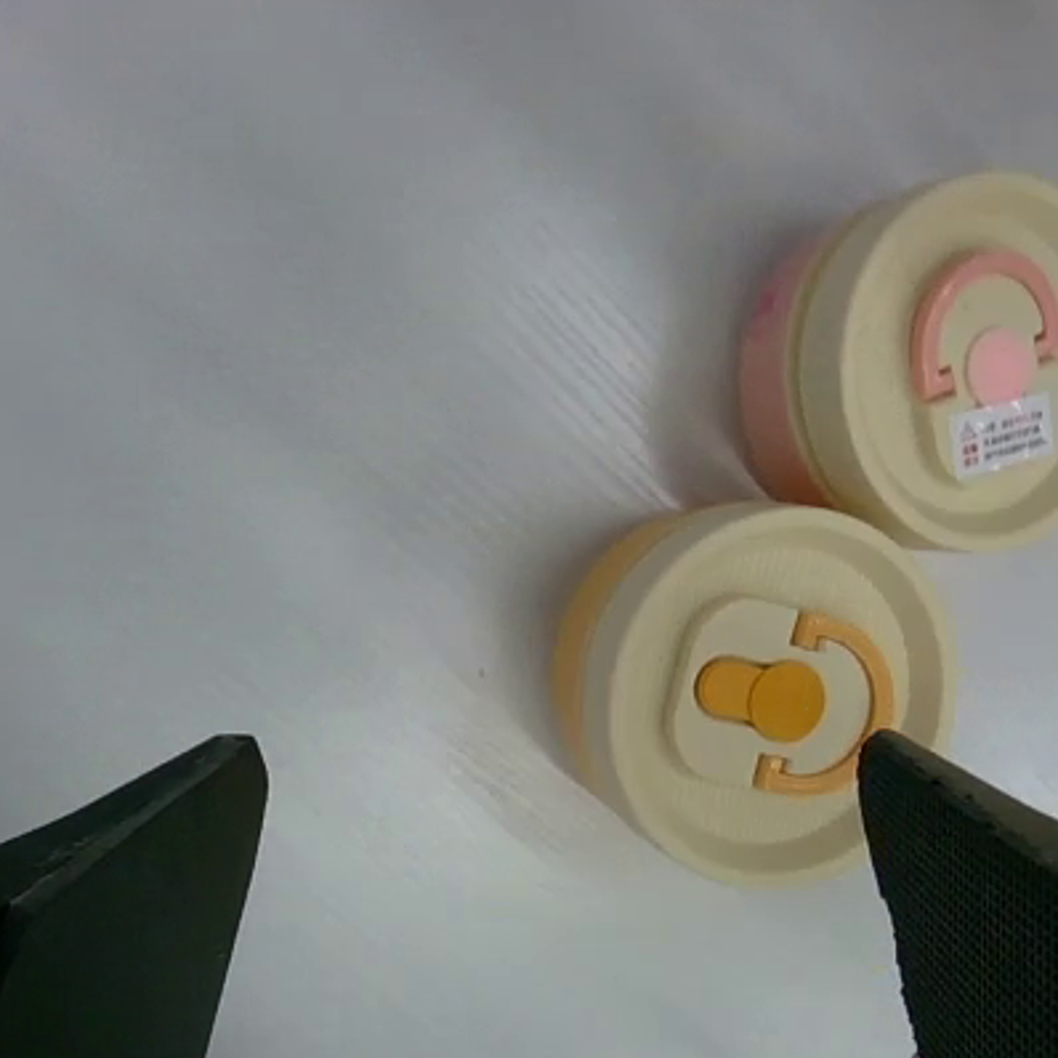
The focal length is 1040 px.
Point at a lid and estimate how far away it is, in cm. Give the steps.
Location: (777, 636)
Endpoints: (650, 834), (877, 533)
Size in pixels = √((877 − 650)² + (834 − 533)²) = 377 px
Real size ≈ 11.1 cm
Depth = focal length × real size / size in pixels = 1040 × 11.1 / 377 = 30.6 cm
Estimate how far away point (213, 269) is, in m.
0.310
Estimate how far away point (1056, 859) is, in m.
0.094
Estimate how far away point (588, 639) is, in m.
0.315
